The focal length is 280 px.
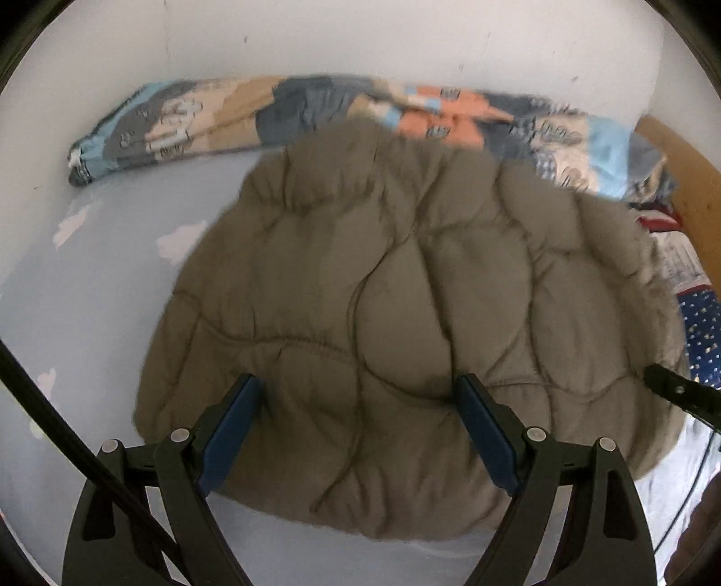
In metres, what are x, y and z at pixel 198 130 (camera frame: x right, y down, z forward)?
(-0.323, -0.344, 0.411)

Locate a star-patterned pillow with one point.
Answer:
[703,329]

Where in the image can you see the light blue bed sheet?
(90, 293)

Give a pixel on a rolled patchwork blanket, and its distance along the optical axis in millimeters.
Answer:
(316,113), 428 millimeters

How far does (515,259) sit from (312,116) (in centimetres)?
46.8

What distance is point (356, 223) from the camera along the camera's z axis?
0.155m

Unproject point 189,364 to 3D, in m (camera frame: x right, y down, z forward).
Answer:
(-0.095, 0.035, 0.131)

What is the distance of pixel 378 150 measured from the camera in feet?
0.570

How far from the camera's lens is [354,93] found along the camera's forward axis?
1.333ft

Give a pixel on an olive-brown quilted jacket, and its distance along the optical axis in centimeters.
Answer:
(406,293), 13.8 centimeters

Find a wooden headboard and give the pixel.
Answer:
(690, 180)

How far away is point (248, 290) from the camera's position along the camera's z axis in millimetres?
147

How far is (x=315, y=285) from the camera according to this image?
5.53 inches

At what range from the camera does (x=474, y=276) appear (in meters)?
0.142

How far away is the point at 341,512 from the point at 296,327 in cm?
9.3

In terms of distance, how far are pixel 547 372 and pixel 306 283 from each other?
0.136m

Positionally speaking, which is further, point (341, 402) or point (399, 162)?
point (399, 162)

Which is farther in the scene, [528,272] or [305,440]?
[528,272]

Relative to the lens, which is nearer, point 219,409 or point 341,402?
point 219,409

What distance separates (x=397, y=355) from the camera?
0.124 m

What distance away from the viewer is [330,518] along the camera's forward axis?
0.324 ft

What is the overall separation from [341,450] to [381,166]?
0.556 ft
